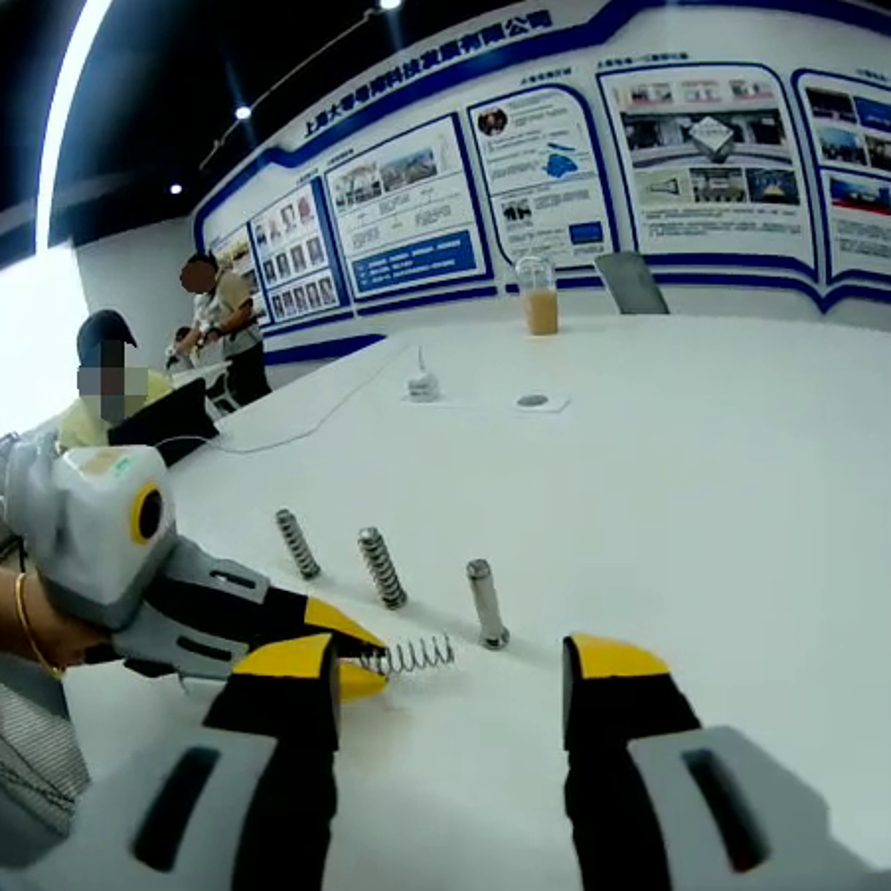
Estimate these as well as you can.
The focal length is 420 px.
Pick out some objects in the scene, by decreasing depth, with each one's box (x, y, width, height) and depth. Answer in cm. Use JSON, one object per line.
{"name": "gray laptop", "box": [595, 253, 75, 61], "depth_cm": 110.3}
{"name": "black laptop", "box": [109, 379, 108, 87], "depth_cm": 64.9}
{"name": "white charger", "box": [407, 348, 32, 55], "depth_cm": 59.3}
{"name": "metal bolt", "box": [466, 559, 44, 91], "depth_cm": 20.8}

